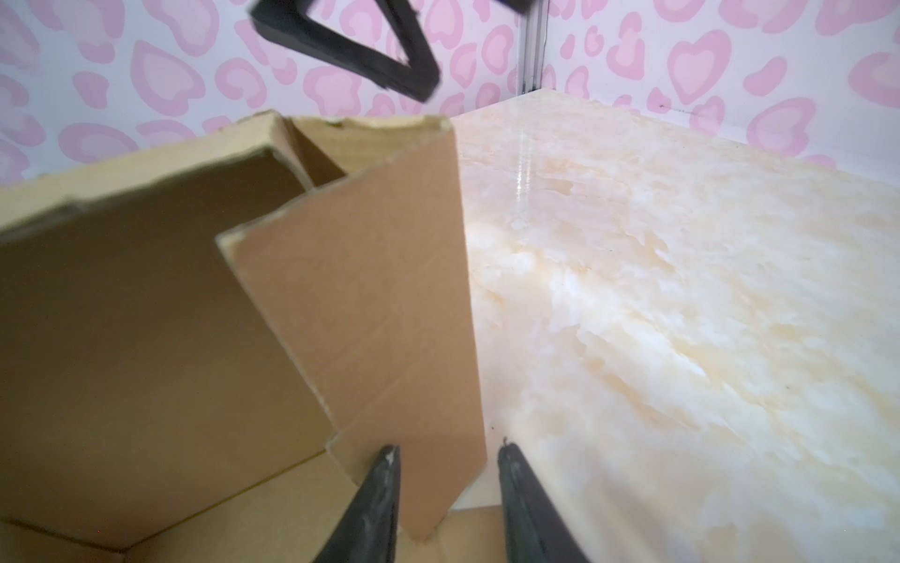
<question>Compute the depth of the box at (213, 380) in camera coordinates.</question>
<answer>4.6 inches</answer>
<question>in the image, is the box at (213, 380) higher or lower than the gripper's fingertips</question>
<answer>higher</answer>
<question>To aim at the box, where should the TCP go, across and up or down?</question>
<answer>left 3.5 inches / up 0.2 inches</answer>
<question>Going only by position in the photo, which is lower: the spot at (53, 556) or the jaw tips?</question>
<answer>the spot at (53, 556)</answer>
